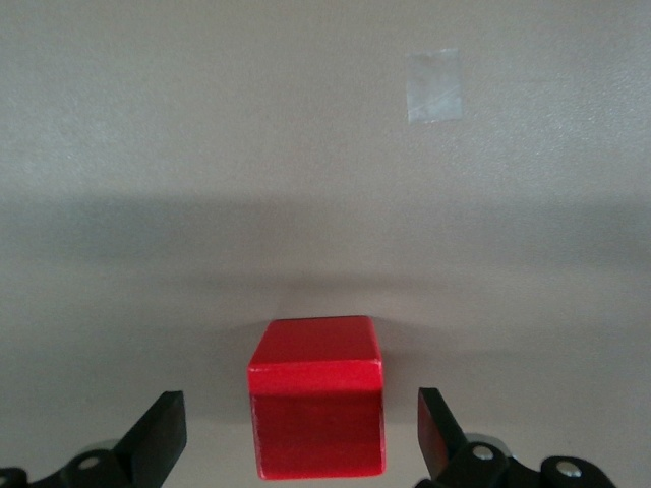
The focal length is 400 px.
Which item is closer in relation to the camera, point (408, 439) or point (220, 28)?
point (220, 28)

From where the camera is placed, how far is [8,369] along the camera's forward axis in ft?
0.63

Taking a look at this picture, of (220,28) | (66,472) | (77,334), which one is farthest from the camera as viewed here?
(77,334)

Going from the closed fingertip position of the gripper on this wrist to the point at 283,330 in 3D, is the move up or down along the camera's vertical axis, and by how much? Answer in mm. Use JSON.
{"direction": "up", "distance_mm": 26}

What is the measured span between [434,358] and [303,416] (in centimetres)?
7.8

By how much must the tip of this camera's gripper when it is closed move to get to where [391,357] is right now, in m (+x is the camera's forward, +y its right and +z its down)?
(0.026, 0.040, -0.010)

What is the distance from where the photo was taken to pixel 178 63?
171mm

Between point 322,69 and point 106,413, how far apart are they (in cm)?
19.6

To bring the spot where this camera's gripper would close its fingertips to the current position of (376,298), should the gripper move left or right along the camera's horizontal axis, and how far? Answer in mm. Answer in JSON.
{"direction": "right", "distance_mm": 33}

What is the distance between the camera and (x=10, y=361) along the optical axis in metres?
0.19

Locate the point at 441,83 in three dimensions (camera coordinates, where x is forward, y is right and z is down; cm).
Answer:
(17.1, 4.9, -7.2)

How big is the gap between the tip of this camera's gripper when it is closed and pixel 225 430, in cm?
6.1

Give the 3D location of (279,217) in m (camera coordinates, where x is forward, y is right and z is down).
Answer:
(0.181, -0.023, -0.014)

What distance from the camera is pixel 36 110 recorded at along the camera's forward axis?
17.5cm

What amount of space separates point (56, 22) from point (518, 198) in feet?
0.71

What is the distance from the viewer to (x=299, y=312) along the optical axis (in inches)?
7.39

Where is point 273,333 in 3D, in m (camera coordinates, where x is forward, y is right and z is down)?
(0.171, -0.024, 0.037)

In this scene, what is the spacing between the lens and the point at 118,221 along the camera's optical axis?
0.18 metres

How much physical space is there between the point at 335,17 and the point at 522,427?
0.21m

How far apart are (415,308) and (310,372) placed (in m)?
0.07

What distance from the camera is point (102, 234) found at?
18.3cm

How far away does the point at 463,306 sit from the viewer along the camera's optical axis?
18.6cm

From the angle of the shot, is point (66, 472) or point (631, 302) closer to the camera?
point (66, 472)

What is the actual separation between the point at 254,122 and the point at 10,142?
0.11 metres

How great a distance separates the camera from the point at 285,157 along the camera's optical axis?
177 millimetres

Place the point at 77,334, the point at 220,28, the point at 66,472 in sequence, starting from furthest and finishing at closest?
the point at 77,334, the point at 220,28, the point at 66,472
